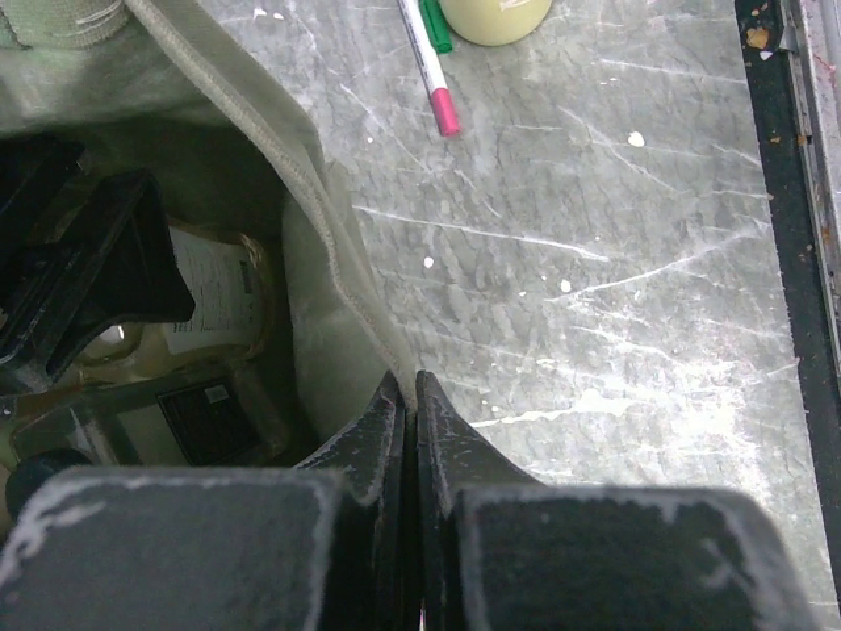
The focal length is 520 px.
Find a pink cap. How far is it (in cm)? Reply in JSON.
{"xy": [442, 101], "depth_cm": 35.0}
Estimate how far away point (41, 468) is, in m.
0.212
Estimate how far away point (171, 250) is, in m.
0.229
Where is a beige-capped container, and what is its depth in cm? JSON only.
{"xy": [489, 23], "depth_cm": 32.1}
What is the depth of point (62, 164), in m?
0.180
